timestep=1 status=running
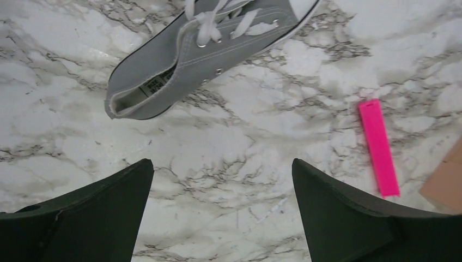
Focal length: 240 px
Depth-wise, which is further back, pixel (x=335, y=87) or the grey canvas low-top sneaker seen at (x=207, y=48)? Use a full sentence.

Of pixel (x=335, y=87) and the grey canvas low-top sneaker seen at (x=207, y=48), the one with the larger depth is pixel (x=335, y=87).

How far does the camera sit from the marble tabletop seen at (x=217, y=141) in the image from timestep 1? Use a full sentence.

The marble tabletop seen at (x=217, y=141) in the image from timestep 1 lies at roughly 293 mm from the camera.

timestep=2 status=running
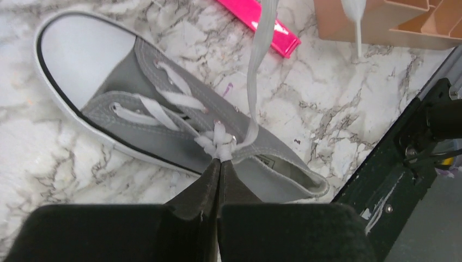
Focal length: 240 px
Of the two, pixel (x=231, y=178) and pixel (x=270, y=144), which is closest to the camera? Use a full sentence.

In this photo, of pixel (x=231, y=178) and pixel (x=270, y=144), the one closer to the camera is pixel (x=231, y=178).

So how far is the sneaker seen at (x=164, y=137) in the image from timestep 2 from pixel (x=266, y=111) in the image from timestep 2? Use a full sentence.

Measured point to point, the sneaker seen at (x=164, y=137) in the image from timestep 2 and pixel (x=266, y=111) in the image from timestep 2 are 129 mm apart.

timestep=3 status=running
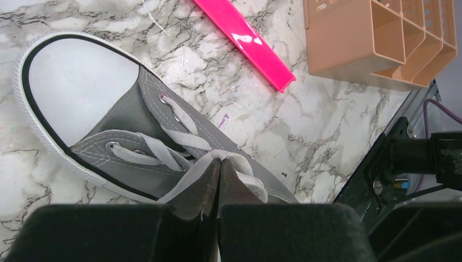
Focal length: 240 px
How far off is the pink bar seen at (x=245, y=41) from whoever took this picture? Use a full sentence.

The camera is separated from the pink bar seen at (x=245, y=41) by 250 mm.

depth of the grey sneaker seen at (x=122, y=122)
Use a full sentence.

Along the camera's viewing axis, the grey sneaker seen at (x=122, y=122) is 150 mm out.

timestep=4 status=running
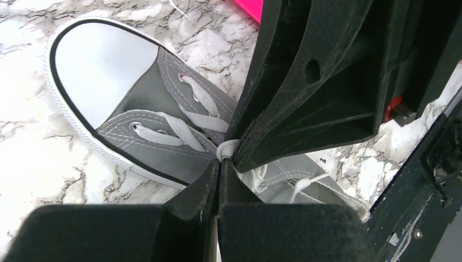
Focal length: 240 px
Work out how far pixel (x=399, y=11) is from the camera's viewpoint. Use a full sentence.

From the viewpoint of this photo, pixel (x=399, y=11) is 67 mm away.

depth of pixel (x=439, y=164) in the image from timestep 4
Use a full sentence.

The distance from the camera to pixel (x=439, y=164) in the image from timestep 4 comes out to 347 mm.

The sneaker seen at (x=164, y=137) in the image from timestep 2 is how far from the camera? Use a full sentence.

The estimated depth of the sneaker seen at (x=164, y=137) in the image from timestep 2 from the camera is 187 mm.

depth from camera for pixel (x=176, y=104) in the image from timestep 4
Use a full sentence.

The z-distance from the camera to pixel (x=176, y=104) in the image from timestep 4 is 156 mm.

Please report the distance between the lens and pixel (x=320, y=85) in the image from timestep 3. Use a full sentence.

Looking through the camera, pixel (x=320, y=85) in the image from timestep 3 is about 344 mm away.

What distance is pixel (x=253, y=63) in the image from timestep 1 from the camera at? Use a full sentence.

The image puts pixel (x=253, y=63) in the image from timestep 1 at a depth of 280 mm.

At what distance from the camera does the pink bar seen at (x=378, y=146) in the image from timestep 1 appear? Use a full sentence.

The distance from the camera to the pink bar seen at (x=378, y=146) in the image from timestep 1 comes out to 331 mm.

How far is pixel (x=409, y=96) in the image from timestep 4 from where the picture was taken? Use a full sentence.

As far as I can tell, pixel (x=409, y=96) in the image from timestep 4 is 105 mm from the camera.

